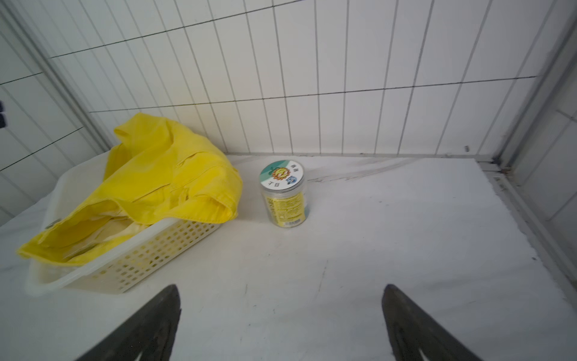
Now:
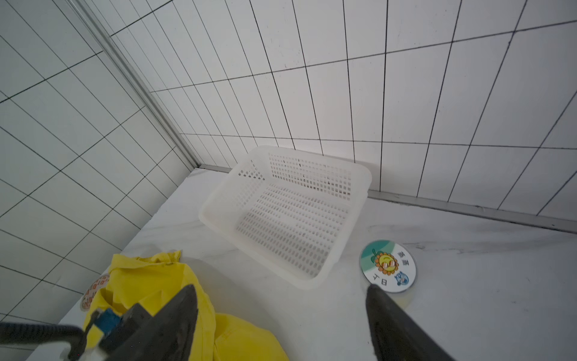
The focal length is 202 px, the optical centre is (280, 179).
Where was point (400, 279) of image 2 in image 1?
[290, 180]
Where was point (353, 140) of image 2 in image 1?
[263, 98]
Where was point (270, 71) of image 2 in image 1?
[183, 26]
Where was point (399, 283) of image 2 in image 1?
[289, 183]
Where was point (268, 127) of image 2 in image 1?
[187, 93]
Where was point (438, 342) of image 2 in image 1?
[327, 238]
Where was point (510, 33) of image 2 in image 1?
out of view
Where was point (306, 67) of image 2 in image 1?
[213, 22]
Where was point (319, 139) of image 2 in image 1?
[234, 100]
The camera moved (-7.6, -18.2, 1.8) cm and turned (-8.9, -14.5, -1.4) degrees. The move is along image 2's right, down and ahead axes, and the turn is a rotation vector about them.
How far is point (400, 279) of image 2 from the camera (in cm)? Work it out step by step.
In image 1: (290, 180)
Lens distortion: small, but non-square pixels can throw off triangulation
Estimated depth ~ 29.1 cm
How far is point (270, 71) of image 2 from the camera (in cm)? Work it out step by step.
In image 1: (183, 26)
Lens distortion: small, but non-square pixels can throw off triangulation
Estimated depth ~ 41.7 cm
